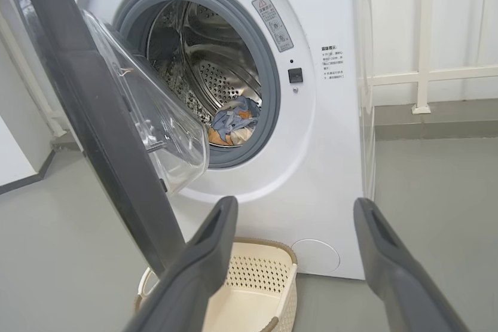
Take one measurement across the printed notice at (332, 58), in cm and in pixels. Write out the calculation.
True size ≈ 4.4 cm
Opposite edges: (331, 45), (334, 78)
Size in pixels = √((334 - 331)² + (78 - 45)²) = 33 px
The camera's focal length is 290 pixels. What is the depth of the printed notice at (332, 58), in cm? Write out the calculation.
Distance from the camera = focal length × true size / size in pixels = 290 × 4.4 / 33 = 38.7 cm
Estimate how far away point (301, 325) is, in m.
0.534
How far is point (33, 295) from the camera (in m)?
0.731
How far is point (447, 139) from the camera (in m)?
1.107
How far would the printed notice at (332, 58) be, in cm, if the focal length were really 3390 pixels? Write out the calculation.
Distance from the camera = focal length × true size / size in pixels = 3390 × 4.4 / 33 = 452.0 cm
